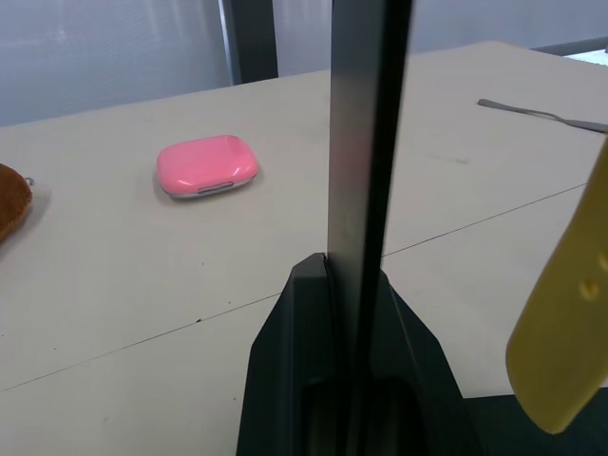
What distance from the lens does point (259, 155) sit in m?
0.350

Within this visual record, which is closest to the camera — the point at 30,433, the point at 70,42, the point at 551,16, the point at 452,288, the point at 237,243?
the point at 30,433

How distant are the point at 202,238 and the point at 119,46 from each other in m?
0.527

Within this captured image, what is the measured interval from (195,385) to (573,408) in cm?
14.3

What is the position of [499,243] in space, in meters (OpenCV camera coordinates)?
(0.127, 0.009, 0.230)

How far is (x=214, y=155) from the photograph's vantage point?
0.318 meters

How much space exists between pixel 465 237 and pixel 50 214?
30.3 cm

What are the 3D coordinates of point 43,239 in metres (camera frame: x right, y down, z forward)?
(-0.177, 0.007, 0.262)

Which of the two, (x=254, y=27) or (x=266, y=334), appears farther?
(x=254, y=27)

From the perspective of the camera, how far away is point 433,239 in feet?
0.777

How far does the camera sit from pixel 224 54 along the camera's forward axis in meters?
0.692

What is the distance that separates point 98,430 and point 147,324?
0.182ft

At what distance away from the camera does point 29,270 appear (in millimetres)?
237

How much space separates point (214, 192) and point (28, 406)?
17.3 centimetres

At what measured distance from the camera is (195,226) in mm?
264

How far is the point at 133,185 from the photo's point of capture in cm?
31.6

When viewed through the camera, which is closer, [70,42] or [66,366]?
[66,366]

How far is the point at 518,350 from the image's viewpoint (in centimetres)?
7.1

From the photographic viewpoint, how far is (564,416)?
0.215ft

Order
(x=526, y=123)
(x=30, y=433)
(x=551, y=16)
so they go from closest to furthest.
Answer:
(x=30, y=433) < (x=526, y=123) < (x=551, y=16)

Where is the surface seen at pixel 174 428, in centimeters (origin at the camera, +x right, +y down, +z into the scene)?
(-4.9, 8.0, 15.0)

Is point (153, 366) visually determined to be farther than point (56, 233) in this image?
No

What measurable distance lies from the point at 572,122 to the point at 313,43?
1.571ft
